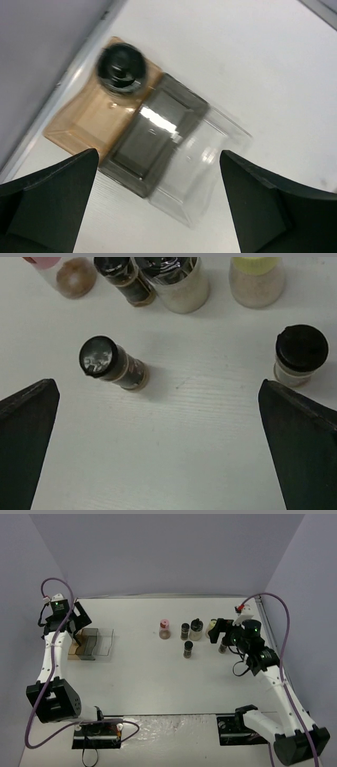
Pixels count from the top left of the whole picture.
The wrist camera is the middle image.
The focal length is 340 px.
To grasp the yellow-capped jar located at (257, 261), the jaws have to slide right.
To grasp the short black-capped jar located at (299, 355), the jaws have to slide right.
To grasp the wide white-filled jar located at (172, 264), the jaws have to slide right.
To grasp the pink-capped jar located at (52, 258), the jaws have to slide left.
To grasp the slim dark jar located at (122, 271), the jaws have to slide left.
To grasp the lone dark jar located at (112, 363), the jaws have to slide left.
